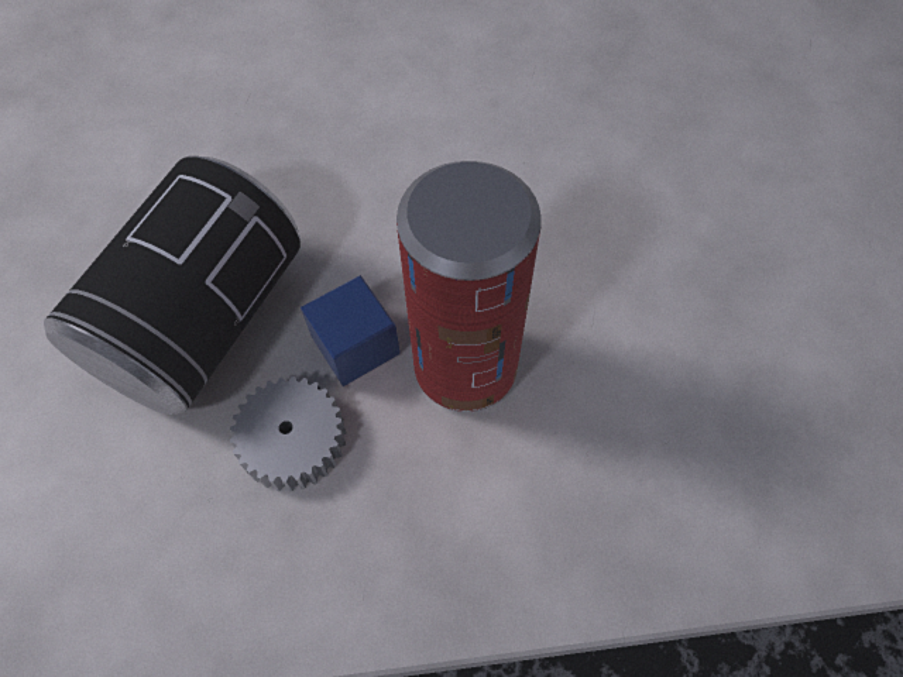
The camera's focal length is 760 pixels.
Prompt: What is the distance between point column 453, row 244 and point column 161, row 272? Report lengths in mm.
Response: 146

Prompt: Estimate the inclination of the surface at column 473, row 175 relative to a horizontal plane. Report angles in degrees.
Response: 0

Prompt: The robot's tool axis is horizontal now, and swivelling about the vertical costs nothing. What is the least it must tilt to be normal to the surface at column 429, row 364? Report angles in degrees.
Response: 0

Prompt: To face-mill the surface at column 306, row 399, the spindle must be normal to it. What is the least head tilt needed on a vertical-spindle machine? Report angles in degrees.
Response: 0

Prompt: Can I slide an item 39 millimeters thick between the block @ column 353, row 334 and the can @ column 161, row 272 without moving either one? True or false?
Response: False

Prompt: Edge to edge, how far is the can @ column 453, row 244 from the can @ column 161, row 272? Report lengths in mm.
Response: 75

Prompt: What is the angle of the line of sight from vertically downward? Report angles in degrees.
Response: 27

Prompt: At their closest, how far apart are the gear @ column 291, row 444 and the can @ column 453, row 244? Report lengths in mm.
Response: 42

